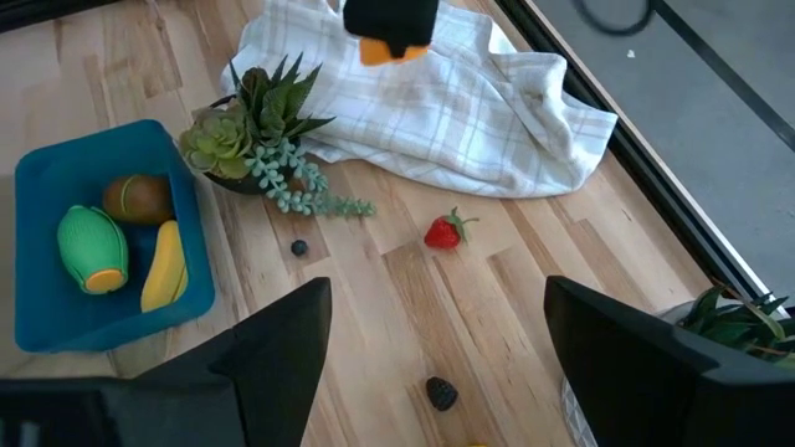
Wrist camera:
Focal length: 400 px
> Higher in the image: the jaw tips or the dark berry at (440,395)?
the jaw tips
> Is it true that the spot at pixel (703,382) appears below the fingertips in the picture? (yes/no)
yes
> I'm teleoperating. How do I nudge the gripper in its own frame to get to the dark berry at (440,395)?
right 0.017 m, down 0.190 m, forward 0.163 m
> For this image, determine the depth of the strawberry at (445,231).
0.374 m
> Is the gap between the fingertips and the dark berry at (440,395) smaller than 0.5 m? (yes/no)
yes
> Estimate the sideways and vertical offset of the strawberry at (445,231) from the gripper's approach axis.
right 0.025 m, down 0.081 m
